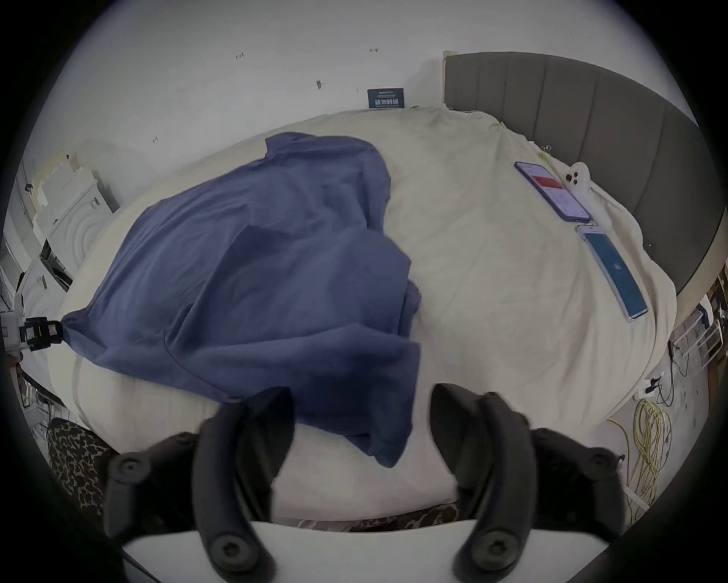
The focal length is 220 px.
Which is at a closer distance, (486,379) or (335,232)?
(486,379)

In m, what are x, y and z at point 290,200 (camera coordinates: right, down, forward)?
(-0.099, -0.122, 0.262)

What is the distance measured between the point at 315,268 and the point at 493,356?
16.7 cm

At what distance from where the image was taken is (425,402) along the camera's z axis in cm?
12.7

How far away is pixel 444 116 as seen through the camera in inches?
20.81

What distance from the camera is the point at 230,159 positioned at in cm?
49.1

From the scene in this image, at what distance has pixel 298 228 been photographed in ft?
0.740

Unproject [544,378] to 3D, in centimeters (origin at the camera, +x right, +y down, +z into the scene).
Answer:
(13.7, 6.5, 11.7)

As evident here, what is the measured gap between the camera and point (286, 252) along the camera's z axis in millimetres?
220

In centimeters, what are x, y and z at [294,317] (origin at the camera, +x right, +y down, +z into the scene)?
(-5.7, 2.0, 17.0)

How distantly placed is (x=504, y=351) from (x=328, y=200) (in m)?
0.247

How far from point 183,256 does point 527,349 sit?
408 mm

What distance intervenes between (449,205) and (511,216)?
0.082 meters

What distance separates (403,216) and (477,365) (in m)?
0.167

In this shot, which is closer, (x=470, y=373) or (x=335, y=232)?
(x=470, y=373)

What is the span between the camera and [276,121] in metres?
0.786

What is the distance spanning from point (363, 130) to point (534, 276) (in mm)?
521

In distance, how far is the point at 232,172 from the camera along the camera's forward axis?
1.200 feet

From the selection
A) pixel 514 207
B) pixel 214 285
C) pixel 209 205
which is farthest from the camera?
pixel 209 205

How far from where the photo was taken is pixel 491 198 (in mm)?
237

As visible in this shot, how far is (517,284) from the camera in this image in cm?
16.3

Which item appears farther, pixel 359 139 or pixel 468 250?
pixel 359 139

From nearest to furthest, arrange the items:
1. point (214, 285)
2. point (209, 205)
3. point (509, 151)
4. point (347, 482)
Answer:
point (347, 482), point (214, 285), point (209, 205), point (509, 151)
